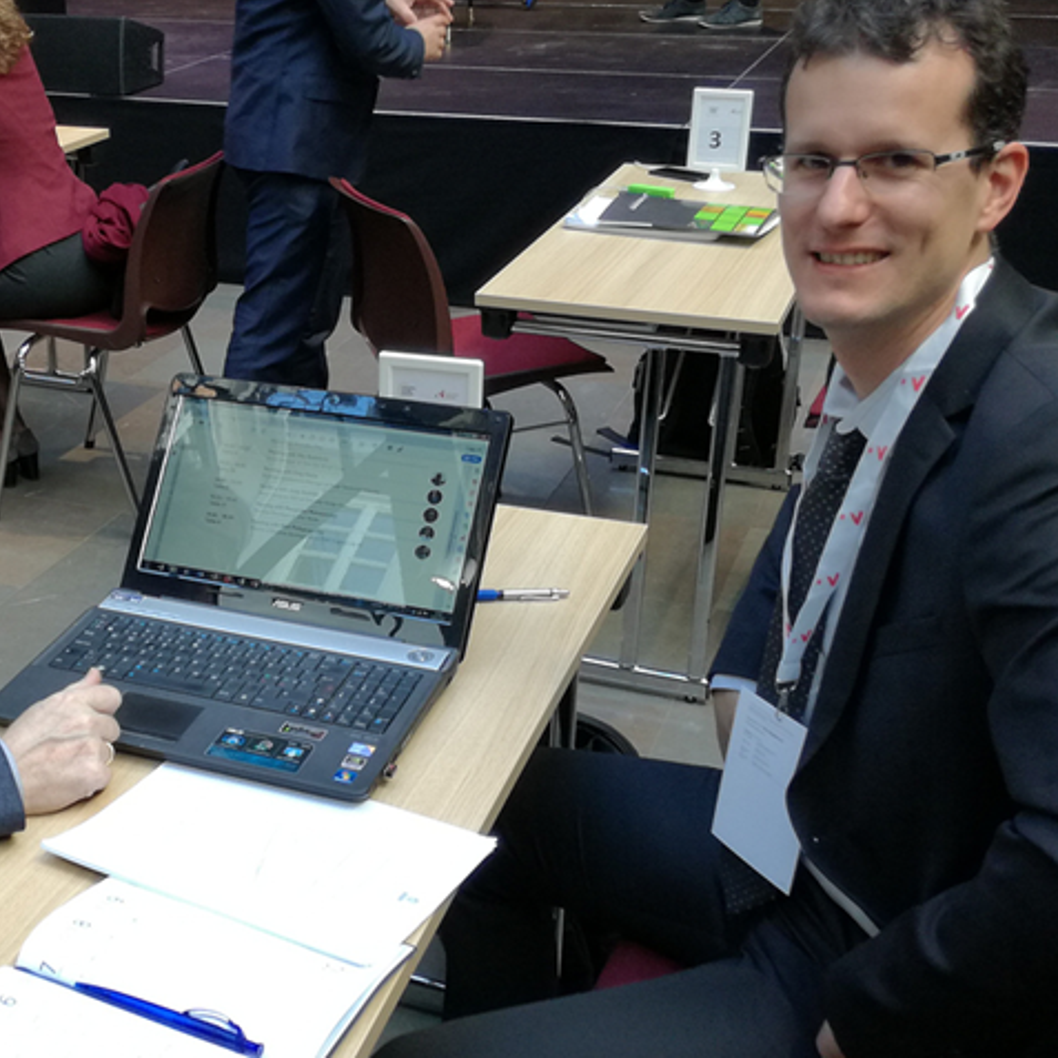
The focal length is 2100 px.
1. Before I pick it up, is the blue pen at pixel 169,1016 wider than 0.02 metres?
No
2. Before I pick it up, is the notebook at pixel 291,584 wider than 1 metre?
No
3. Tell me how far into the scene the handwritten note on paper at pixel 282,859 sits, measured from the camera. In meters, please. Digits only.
1.45
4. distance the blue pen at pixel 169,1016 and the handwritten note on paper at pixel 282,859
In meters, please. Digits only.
0.17
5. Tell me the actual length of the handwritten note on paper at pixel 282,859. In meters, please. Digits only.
0.28
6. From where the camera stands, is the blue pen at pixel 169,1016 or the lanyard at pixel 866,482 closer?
blue pen
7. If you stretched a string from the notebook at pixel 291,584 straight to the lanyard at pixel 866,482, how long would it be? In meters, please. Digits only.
0.47
